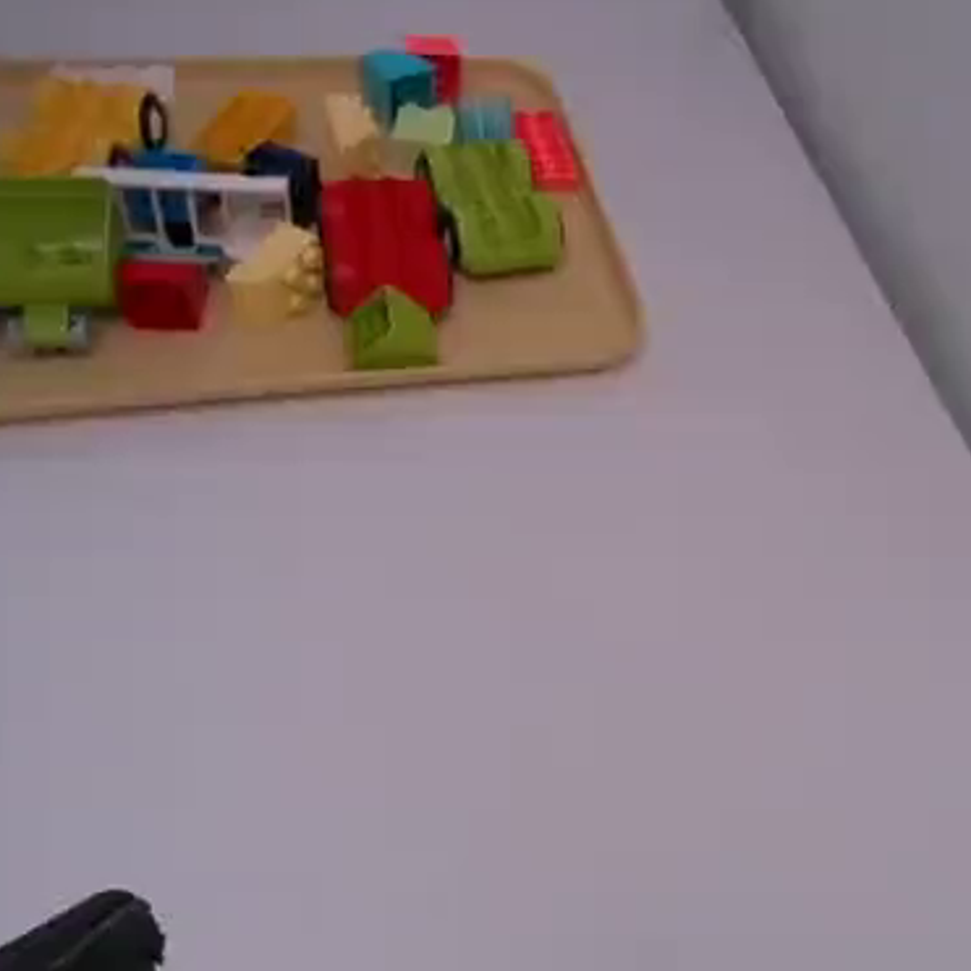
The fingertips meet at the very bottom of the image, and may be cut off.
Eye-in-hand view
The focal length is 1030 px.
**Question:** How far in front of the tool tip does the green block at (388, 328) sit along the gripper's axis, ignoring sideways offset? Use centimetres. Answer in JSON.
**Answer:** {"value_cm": 41.2}

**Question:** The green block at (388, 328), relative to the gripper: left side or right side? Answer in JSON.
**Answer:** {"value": "left"}

